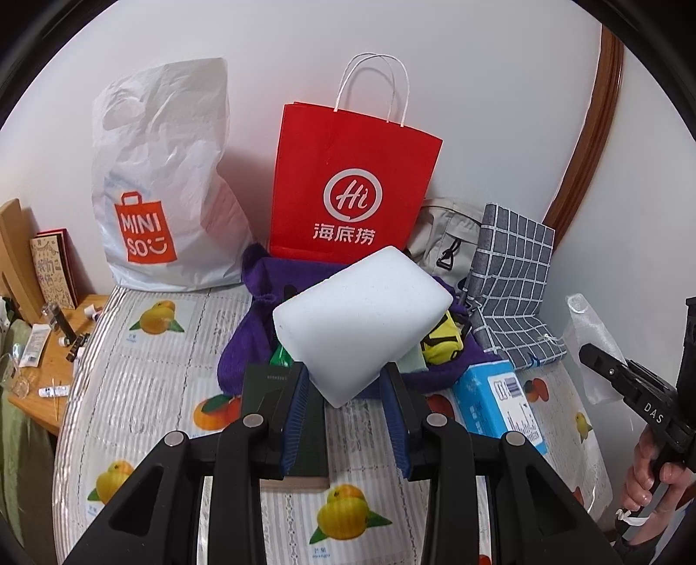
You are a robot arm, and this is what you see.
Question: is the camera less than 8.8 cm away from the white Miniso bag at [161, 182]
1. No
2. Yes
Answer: 1.

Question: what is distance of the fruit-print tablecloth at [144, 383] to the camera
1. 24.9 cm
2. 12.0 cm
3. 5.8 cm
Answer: 1.

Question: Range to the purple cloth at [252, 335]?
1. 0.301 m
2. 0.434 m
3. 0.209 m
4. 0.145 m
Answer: 1.

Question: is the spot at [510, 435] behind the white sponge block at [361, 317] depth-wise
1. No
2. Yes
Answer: 1.

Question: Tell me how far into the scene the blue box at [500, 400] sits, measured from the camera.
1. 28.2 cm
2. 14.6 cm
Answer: 1.

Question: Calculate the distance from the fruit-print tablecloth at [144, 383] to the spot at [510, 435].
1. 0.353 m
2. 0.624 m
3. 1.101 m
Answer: 1.

